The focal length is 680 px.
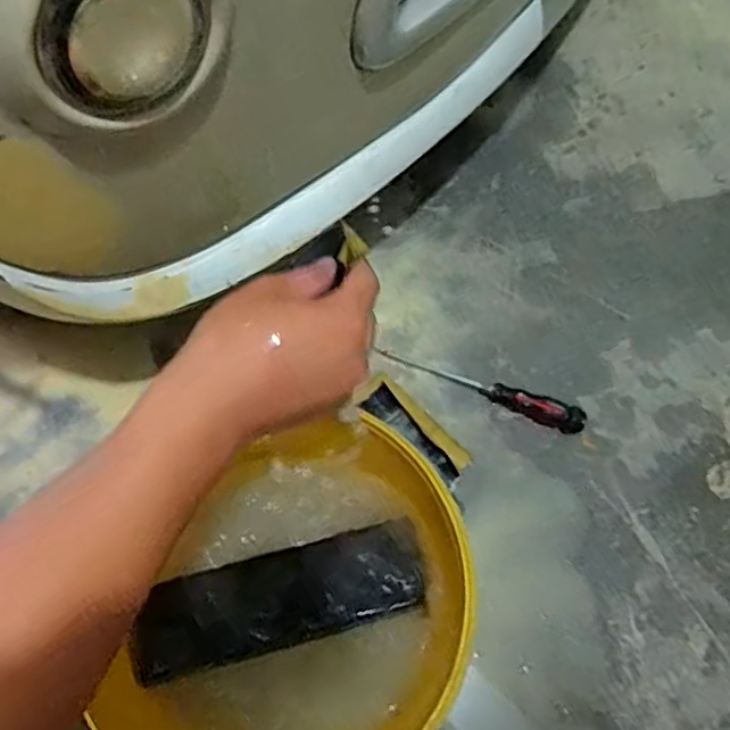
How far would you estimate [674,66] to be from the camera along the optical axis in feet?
2.929

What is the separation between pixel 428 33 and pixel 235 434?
330mm

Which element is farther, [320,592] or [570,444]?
[570,444]

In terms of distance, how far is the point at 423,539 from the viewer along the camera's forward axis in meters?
0.528

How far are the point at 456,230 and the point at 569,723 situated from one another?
532 mm

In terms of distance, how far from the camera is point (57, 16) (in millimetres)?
289

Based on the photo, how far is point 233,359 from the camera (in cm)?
35.2

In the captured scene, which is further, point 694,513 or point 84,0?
point 694,513

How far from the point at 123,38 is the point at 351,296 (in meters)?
0.167

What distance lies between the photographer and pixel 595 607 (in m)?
0.668

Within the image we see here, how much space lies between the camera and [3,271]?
42.9cm

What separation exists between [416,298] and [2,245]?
0.467 meters

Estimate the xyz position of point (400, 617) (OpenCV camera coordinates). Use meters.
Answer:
(0.027, 0.190, 0.510)

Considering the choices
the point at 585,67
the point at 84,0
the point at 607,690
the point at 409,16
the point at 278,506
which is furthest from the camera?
the point at 585,67

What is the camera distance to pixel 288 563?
520 mm

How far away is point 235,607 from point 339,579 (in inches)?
3.12

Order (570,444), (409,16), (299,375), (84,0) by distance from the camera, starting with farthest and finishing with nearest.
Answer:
(570,444)
(409,16)
(299,375)
(84,0)

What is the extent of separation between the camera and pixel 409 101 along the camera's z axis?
1.843ft

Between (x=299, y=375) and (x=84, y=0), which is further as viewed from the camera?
(x=299, y=375)

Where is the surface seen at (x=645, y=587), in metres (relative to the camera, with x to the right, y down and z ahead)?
(0.276, 0.219, 0.668)

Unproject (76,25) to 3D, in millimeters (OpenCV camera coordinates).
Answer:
(-125, -147, 295)

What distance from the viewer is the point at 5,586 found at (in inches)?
12.00

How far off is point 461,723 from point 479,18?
0.613 meters
